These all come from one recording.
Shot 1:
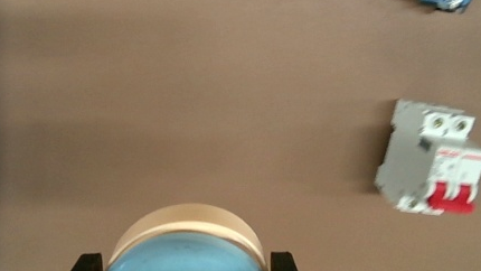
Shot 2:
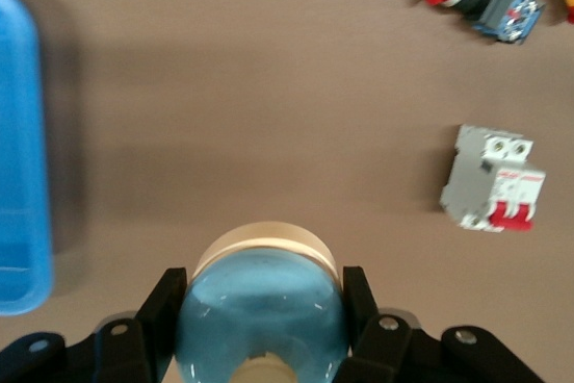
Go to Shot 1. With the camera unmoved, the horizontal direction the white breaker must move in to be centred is left.
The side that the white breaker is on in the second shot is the right.
